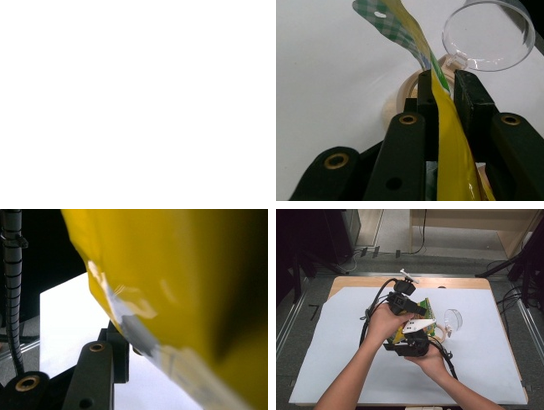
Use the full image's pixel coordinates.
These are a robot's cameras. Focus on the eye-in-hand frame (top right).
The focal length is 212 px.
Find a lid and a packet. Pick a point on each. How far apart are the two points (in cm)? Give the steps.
Lid: pixel (488, 30), depth: about 19.4 cm
Packet: pixel (448, 128), depth: about 8.0 cm
Offset in the image plane: about 8.3 cm
Depth offset = 19.4 - 8.0 = 11.4 cm
Distance = sqrt(offset in the image plane^2 + depth offset^2) = sqrt(8.3^2 + 11.4^2) = 14.1 cm
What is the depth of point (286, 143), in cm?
23.1
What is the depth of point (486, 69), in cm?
21.7
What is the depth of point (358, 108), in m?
0.270
